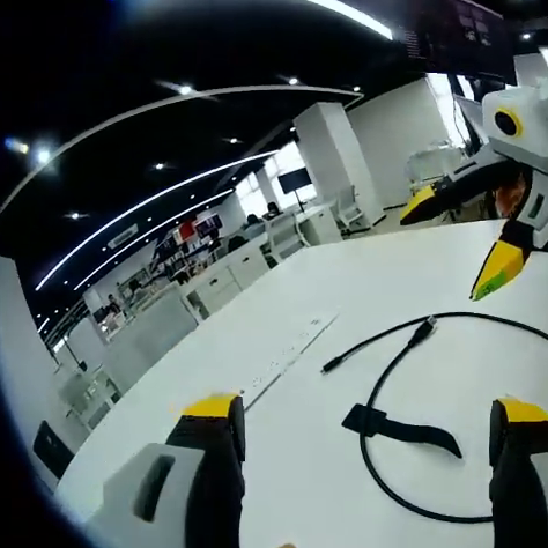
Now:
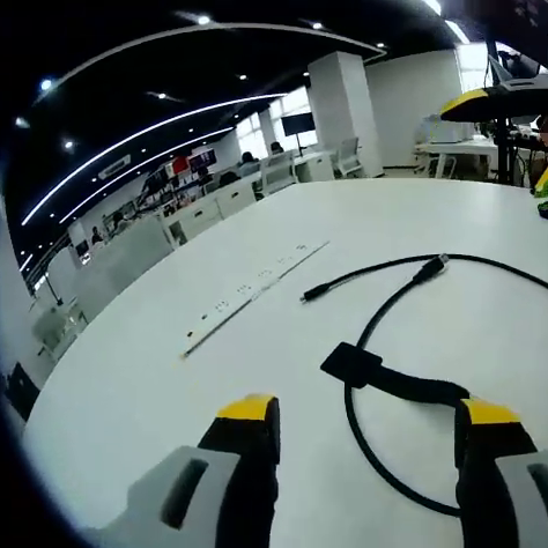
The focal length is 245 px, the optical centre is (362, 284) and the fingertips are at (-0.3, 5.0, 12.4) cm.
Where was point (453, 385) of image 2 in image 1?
[439, 430]
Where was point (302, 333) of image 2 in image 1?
[323, 399]
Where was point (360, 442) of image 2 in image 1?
[374, 476]
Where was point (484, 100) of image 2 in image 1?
[433, 199]
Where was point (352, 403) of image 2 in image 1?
[367, 449]
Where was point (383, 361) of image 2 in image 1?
[387, 415]
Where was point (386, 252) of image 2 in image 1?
[388, 318]
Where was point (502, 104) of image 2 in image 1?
[451, 195]
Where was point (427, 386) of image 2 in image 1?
[420, 431]
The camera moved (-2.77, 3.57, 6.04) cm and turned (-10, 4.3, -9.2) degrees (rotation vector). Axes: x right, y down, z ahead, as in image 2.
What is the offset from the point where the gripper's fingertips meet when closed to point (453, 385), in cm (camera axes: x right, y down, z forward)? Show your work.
Same point in image 1: (439, 430)
Lens distortion: large, but it has little effect on this depth
Without the rotation = (439, 430) rotated by (10, -4.3, 9.2) degrees = (395, 383)
Disparity in x = 395 − 453 = -58 px
Pixels from centre = 395 − 362 = 33 px
Depth = (focal length × move right − pixels from centre × move ahead) / disparity = (245 × (-2.77) − 33 × 6.04) / (-58) = (-678.65 − 199.32) / (-58) = -877.97 / (-58) = 15.1 cm
Right of the camera ≈ 6.3 cm
Down from the camera ≈ 7.0 cm
Offset = (right, down, depth) − fingertips = (6.3, 7.0, 15.1) − (-0.3, 5.0, 12.4) = (6.6, 2.0, 2.7) cm
If I closed now, would that point be between the fingertips? no
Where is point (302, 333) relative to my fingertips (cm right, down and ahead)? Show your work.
Same point in image 1: (323, 399)
Lens distortion: too large to triangulate
Depth by eye ≈ 24.0 cm
Right of the camera ≈ -6.1 cm
Down from the camera ≈ 5.0 cm
Offset = (right, down, depth) − fingertips = (-6.1, 5.0, 24.0) − (-0.3, 5.0, 12.4) = (-5.8, 0.0, 11.6) cm
If I closed now, would that point be between the fingertips? no
